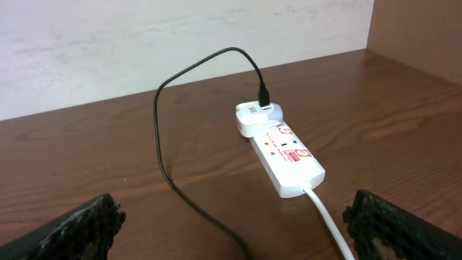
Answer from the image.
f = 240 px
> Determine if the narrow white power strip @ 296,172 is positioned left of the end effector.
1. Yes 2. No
2
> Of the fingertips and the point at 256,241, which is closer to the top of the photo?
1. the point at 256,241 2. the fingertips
2
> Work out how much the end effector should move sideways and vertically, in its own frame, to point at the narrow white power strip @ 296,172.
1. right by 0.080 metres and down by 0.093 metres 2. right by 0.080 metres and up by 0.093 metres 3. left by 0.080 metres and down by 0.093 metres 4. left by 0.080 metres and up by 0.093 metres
1
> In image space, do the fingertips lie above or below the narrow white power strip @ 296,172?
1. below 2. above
1
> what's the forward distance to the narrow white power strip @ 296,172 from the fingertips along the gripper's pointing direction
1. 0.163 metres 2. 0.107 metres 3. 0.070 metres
1
